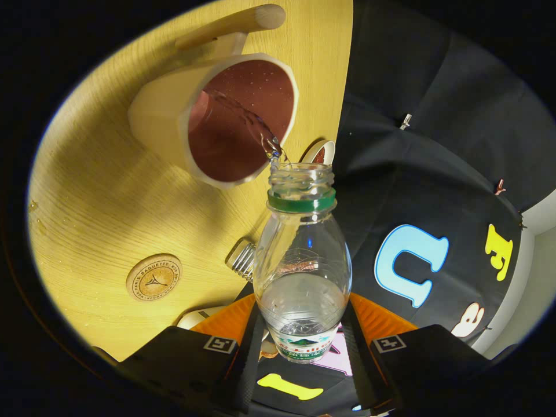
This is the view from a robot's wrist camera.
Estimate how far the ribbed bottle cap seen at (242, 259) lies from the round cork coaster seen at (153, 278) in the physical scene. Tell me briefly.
My estimate is 19cm.

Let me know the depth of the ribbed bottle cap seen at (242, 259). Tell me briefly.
The depth is 36cm.

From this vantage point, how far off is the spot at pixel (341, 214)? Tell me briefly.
Estimated at 66cm.

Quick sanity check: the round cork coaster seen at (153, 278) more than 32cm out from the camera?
no

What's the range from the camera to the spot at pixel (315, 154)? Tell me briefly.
The camera is 45cm from the spot at pixel (315, 154).

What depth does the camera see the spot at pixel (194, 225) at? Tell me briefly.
That's 24cm.

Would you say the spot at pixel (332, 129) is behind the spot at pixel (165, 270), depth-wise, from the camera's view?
yes

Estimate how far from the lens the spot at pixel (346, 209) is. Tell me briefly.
I'd say 67cm.

